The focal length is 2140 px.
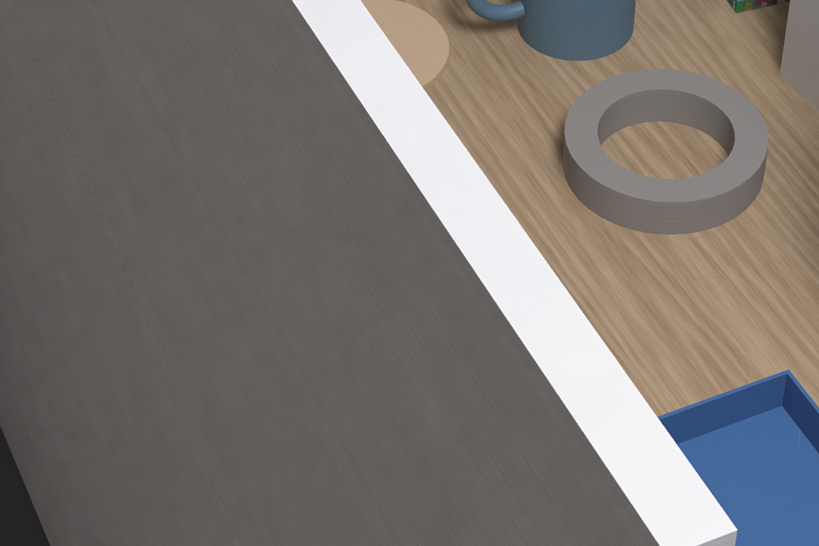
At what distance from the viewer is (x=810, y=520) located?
3.342 feet

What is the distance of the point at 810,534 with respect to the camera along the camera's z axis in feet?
3.323

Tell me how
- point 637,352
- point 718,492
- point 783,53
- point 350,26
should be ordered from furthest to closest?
point 783,53, point 637,352, point 718,492, point 350,26

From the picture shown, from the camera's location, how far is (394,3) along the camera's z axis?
51.42 inches

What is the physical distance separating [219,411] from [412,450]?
1.043ft

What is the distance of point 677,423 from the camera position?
1.042m

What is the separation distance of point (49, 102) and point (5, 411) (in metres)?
0.873

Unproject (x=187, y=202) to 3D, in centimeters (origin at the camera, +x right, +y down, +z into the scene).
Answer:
(-9.8, -3.1, 94.9)

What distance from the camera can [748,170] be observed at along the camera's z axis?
3.821 feet

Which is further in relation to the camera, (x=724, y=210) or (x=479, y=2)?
(x=479, y=2)

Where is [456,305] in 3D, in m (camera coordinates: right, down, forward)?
(0.014, 0.010, 0.630)

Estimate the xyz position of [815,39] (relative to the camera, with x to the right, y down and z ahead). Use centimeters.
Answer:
(23.0, -13.2, 121.2)

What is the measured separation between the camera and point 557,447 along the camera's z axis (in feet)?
1.916

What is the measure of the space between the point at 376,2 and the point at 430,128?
0.671 m

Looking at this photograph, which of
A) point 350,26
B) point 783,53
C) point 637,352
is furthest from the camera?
point 783,53

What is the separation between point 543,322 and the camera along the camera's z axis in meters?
0.590

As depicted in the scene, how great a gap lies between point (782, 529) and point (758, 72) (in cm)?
34.5

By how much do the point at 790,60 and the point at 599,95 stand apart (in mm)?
120

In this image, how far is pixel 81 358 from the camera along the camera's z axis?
1.432 metres

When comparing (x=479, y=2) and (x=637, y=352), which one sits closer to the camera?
(x=637, y=352)

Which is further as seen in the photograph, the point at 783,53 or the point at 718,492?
the point at 783,53

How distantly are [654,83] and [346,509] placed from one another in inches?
18.00

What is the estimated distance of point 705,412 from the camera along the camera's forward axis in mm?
1046
